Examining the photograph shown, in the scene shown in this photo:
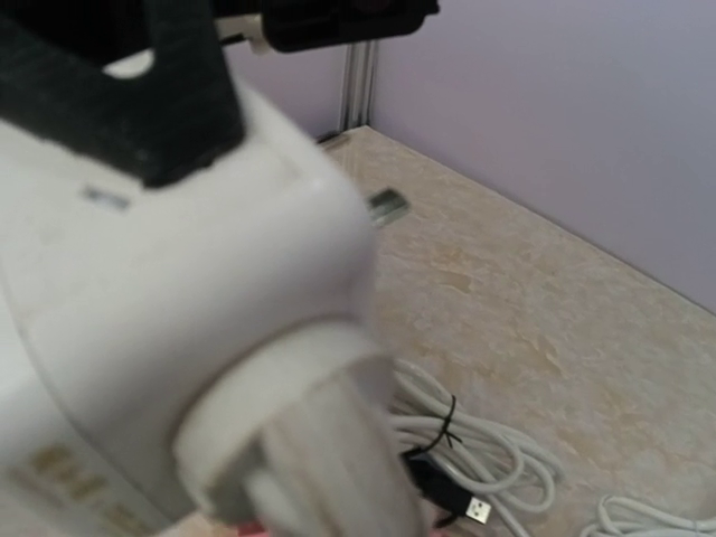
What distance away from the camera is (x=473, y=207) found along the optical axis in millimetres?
684

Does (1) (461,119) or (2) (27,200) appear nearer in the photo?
(2) (27,200)

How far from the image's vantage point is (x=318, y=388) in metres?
0.063

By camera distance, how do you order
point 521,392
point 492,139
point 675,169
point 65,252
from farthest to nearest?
point 492,139 > point 675,169 > point 521,392 > point 65,252

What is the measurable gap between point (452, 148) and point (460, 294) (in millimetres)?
293

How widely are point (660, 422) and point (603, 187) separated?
0.288m

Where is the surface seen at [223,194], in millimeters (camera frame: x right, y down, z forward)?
(-15, -8, 63)

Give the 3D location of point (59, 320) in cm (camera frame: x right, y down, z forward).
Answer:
(-2.9, 0.5, 5.3)

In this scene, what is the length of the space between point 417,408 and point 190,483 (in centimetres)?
26.6

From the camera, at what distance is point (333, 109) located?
850mm

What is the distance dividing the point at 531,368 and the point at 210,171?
1.475ft

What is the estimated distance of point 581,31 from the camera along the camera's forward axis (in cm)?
56.9

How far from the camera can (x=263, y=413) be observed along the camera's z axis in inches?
2.40

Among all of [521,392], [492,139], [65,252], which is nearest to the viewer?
[65,252]

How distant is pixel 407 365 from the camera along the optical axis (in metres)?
0.325

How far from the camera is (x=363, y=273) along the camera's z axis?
0.071 m

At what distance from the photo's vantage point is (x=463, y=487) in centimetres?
31.1

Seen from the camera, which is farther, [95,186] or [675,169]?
[675,169]

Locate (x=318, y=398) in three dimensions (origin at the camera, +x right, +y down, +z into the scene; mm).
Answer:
(-4, 14, 63)

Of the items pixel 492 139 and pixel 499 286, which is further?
pixel 492 139

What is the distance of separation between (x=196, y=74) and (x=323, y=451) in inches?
1.88

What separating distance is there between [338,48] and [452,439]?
2.095ft

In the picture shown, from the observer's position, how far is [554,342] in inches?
19.64
